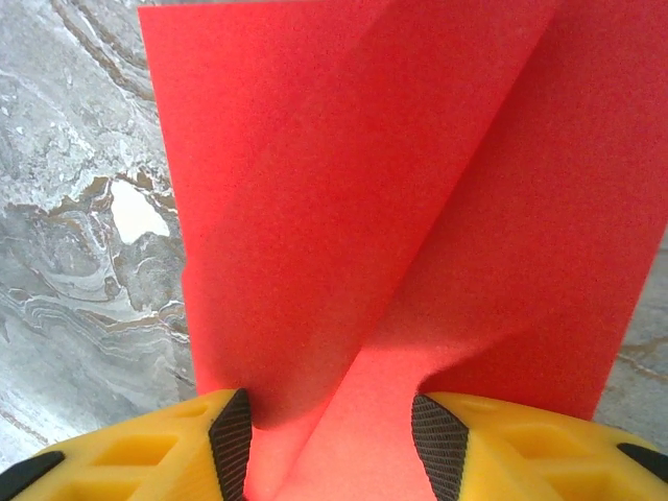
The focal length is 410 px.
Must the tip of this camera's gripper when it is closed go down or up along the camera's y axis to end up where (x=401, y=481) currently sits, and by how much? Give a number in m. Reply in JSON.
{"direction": "down", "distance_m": 0.024}

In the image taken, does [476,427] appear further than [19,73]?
No

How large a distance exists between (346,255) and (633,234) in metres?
0.048

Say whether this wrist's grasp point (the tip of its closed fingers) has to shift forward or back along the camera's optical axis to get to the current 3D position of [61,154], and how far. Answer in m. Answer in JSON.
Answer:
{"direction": "forward", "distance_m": 0.022}

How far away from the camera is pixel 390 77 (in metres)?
0.066

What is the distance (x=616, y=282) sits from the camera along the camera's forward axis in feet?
0.208

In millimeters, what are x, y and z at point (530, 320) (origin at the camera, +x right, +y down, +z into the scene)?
(35, 12, 72)

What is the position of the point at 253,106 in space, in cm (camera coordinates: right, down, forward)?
(-1.6, -2.8, 8.0)

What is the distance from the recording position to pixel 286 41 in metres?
0.072

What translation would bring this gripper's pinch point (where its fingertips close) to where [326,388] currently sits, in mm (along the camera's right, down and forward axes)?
(-3, -1, 8)

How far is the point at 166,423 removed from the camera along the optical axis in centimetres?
7.4

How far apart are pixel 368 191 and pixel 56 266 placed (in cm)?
12.4

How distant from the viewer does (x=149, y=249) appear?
0.114 m

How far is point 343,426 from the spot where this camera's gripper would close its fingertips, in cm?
1.5

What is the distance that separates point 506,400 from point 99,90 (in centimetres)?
11.6

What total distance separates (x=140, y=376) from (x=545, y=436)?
0.425ft

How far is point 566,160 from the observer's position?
6.0 cm

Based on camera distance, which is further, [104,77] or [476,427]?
[104,77]

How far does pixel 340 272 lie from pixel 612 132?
52mm

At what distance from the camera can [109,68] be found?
0.095m

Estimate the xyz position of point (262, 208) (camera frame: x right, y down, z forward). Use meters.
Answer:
(-0.016, -0.009, 0.087)

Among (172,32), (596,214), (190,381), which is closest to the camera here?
(596,214)

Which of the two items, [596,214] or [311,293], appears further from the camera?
[311,293]

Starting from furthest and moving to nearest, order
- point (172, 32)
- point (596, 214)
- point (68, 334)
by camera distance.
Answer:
point (68, 334)
point (172, 32)
point (596, 214)

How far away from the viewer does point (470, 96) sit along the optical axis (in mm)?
62

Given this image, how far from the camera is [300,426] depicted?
0.364ft

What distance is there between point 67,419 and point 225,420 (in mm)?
165
